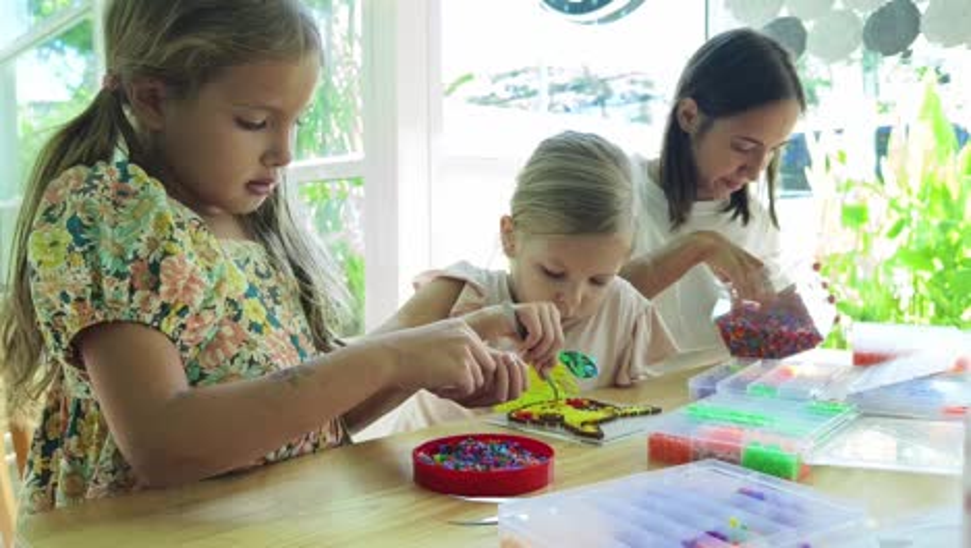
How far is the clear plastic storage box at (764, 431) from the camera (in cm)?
90.8
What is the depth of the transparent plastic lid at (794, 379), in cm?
114.9
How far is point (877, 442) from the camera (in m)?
0.944
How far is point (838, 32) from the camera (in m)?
2.459
